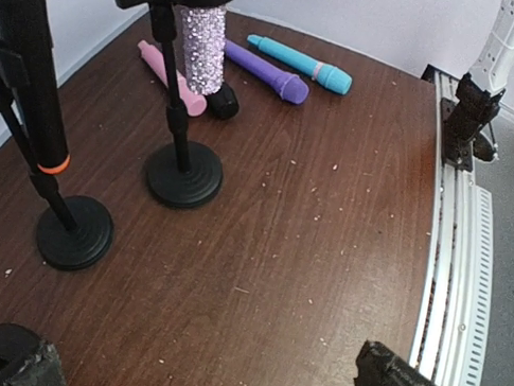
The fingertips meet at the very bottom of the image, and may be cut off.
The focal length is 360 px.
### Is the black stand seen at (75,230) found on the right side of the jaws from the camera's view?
no

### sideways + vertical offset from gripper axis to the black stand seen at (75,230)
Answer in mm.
left by 175 millimetres, down by 153 millimetres

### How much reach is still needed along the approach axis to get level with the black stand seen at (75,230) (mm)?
314 millimetres

